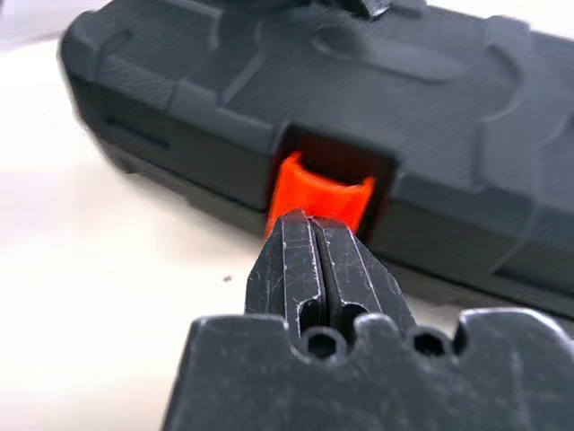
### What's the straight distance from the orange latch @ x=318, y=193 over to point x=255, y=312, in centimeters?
approx. 4.6 cm

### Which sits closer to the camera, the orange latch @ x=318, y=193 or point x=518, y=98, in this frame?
the orange latch @ x=318, y=193

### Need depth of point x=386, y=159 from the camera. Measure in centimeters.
approx. 10.3 cm

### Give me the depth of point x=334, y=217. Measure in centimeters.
approx. 10.2 cm

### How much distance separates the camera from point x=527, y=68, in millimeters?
approx. 141 mm

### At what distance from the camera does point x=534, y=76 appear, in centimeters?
approx. 13.7 cm

